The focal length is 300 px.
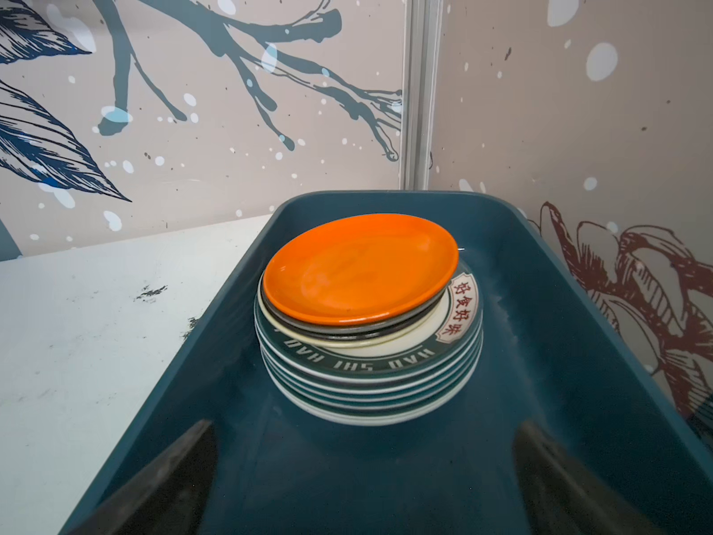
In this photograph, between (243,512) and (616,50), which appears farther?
(616,50)

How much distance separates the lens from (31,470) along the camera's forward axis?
0.200m

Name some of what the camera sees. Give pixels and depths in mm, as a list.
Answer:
- plain orange plate (355, 273): 237 mm
- dark teal plastic bin (541, 334): 231 mm

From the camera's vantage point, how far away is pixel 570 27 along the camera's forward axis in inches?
9.05

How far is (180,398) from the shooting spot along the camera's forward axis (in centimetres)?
16.2

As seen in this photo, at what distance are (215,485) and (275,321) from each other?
9.2 centimetres

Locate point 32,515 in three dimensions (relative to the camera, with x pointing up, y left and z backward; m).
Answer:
(-0.133, 0.185, -0.180)

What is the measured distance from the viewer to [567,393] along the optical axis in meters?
0.195

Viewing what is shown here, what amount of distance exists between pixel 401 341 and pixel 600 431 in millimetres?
120

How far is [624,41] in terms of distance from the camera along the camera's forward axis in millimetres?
198

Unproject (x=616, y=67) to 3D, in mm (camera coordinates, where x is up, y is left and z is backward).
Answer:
(134, -186, -206)

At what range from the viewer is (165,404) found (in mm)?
152

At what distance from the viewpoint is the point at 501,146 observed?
33.0 cm

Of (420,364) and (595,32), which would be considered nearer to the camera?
(420,364)

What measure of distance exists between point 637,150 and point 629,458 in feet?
0.621

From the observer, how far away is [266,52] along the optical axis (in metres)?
0.394

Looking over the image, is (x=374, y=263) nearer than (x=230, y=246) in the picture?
Yes

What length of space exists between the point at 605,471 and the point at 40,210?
24.47 inches
